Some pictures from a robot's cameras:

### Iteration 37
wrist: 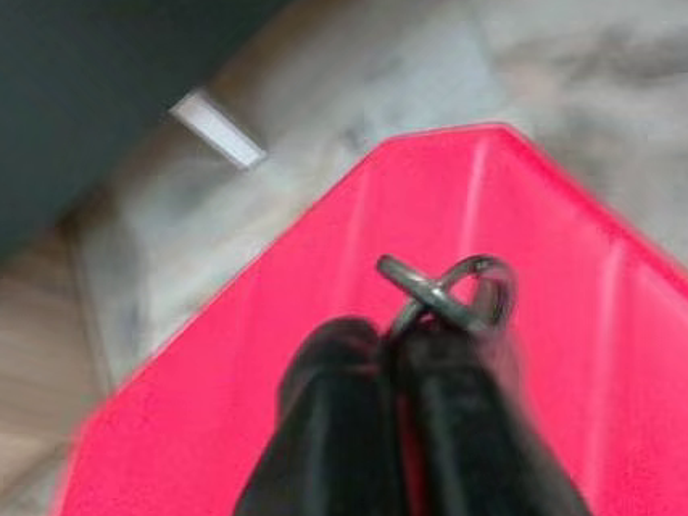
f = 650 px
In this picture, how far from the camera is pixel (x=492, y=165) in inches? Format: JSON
{"result_in": 9.7}
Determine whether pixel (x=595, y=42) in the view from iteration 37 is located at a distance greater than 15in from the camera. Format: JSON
{"result": true}

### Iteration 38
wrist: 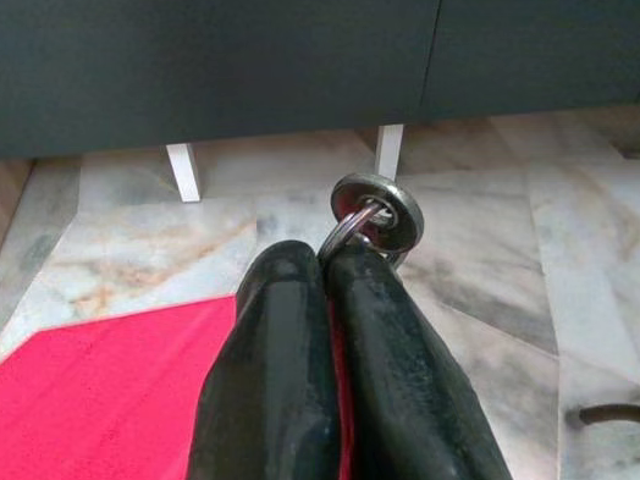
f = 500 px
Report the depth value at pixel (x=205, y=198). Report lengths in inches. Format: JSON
{"result_in": 39.8}

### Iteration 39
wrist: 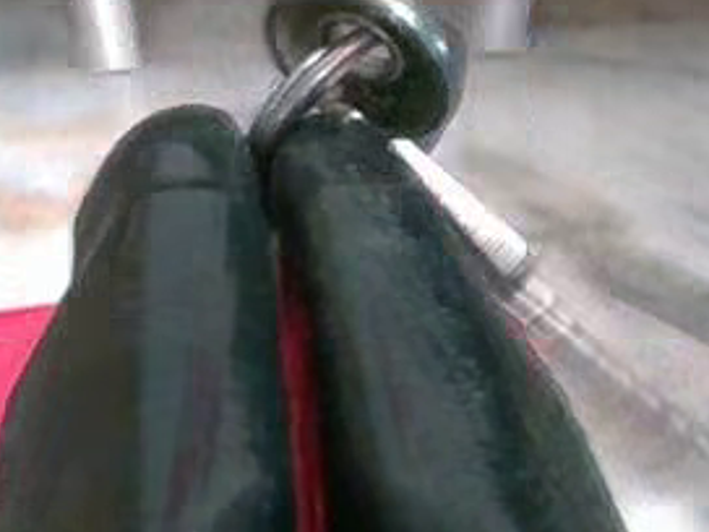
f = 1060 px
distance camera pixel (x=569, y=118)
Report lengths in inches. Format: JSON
{"result_in": 42.0}
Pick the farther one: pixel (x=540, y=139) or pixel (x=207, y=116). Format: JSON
{"result": "pixel (x=540, y=139)"}
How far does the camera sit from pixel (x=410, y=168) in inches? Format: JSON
{"result_in": 3.2}

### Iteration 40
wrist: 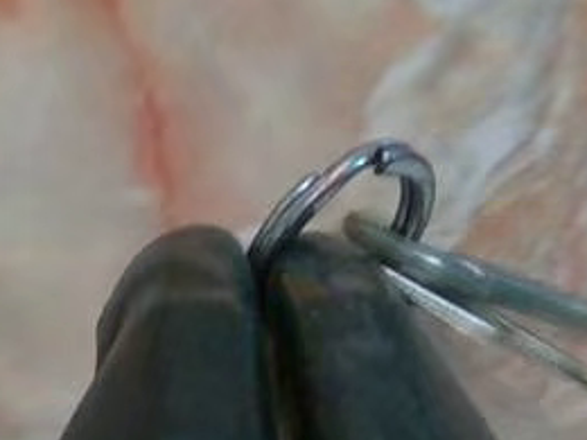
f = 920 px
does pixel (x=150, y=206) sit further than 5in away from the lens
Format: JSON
{"result": true}
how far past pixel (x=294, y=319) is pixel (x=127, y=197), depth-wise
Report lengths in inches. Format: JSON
{"result_in": 7.7}
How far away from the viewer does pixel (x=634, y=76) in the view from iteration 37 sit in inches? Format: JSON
{"result_in": 28.9}
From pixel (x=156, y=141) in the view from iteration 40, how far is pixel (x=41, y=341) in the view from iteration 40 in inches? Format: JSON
{"result_in": 3.5}

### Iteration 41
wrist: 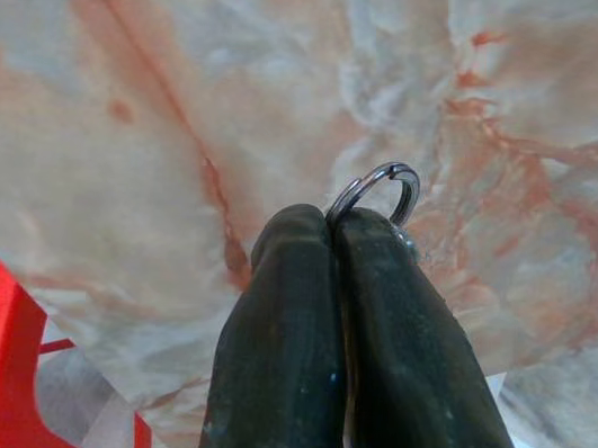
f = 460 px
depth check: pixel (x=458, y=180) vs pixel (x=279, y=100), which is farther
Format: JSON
{"result": "pixel (x=458, y=180)"}
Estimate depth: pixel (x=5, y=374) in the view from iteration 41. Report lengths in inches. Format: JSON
{"result_in": 17.3}
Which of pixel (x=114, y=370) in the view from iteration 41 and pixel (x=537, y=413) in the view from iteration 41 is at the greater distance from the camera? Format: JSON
{"result": "pixel (x=537, y=413) in the view from iteration 41"}
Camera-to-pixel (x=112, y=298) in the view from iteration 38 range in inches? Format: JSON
{"result_in": 33.4}
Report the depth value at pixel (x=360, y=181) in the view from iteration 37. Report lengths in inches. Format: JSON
{"result_in": 10.6}
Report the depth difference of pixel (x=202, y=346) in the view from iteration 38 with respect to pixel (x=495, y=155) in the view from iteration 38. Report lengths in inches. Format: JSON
{"result_in": -31.3}
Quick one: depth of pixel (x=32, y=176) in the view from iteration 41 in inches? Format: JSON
{"result_in": 9.3}
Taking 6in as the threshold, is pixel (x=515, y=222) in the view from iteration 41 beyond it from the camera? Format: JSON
{"result": true}
